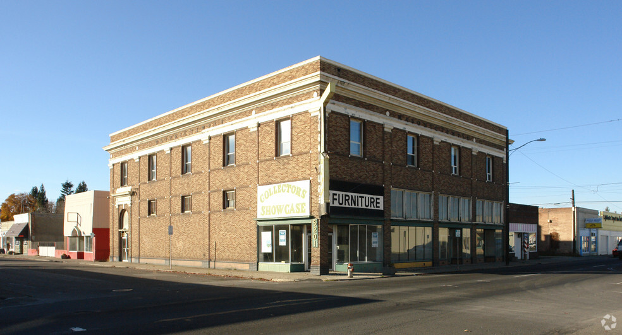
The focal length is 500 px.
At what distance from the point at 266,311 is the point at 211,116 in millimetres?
22869

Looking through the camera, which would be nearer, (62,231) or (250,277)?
(250,277)

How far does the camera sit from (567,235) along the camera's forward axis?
206ft

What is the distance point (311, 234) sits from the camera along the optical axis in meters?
27.4

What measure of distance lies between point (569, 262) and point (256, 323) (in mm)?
42489

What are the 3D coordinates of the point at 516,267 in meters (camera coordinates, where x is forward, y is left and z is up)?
(35.69, -14.80, -7.18)

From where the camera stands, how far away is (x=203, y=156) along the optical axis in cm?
3431

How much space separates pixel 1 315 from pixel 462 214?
1240 inches

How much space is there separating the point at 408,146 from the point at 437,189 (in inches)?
175

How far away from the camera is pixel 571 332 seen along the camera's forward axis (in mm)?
10578

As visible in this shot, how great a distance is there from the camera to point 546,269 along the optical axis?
32406 millimetres

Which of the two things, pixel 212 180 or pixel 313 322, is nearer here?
pixel 313 322

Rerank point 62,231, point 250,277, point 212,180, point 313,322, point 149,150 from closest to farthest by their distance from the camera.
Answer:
point 313,322
point 250,277
point 212,180
point 149,150
point 62,231

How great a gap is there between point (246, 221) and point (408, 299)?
55.4 ft

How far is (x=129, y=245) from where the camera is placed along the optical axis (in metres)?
42.2

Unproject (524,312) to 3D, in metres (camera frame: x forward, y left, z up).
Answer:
(13.01, -5.61, -3.81)

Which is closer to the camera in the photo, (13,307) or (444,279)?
(13,307)

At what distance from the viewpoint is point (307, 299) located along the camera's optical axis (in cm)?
1501

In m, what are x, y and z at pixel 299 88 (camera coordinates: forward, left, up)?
(27.22, 0.64, 4.33)

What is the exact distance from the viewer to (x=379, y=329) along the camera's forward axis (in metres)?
10.3

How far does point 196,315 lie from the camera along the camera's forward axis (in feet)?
38.8

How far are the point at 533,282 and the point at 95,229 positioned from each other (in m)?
39.0

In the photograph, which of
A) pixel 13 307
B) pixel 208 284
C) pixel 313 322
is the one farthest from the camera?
pixel 208 284
